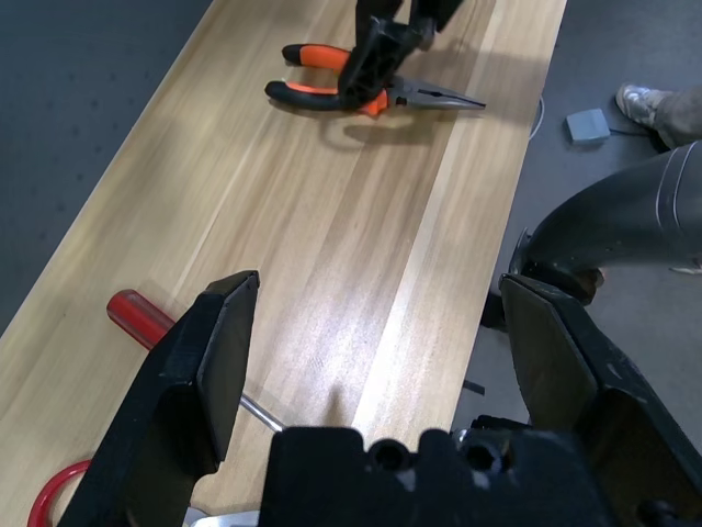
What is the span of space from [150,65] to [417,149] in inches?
8.54

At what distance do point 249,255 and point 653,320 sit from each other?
0.878 metres

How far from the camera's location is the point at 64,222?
12.01 inches

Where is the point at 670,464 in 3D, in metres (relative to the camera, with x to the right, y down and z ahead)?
(0.051, 0.032, 0.067)

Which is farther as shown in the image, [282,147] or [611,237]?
[611,237]

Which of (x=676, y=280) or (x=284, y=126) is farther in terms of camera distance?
(x=676, y=280)

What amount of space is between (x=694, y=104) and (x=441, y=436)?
3.509 feet

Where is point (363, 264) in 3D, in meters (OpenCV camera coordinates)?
(0.010, 0.000, 0.282)

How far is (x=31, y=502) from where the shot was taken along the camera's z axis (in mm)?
250

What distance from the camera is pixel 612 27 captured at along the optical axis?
3.606 ft

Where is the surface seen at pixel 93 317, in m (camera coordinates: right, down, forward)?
(-0.170, 0.036, 0.288)

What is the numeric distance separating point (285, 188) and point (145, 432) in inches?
9.91

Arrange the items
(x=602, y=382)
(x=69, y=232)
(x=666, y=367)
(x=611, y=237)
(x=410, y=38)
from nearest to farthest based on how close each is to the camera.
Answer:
1. (x=602, y=382)
2. (x=410, y=38)
3. (x=69, y=232)
4. (x=611, y=237)
5. (x=666, y=367)

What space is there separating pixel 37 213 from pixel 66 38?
0.365ft

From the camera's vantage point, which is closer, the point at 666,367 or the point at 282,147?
the point at 282,147

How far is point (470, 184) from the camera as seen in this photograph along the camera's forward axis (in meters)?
0.294

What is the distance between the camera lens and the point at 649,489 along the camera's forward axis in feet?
0.233

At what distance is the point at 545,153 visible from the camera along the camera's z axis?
3.214 feet

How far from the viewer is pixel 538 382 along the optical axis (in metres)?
0.101

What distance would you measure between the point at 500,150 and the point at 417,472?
0.283 meters

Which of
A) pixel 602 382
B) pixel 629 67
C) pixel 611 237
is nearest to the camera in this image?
pixel 602 382

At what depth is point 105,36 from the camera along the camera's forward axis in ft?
0.952

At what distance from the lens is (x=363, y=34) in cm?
26.3
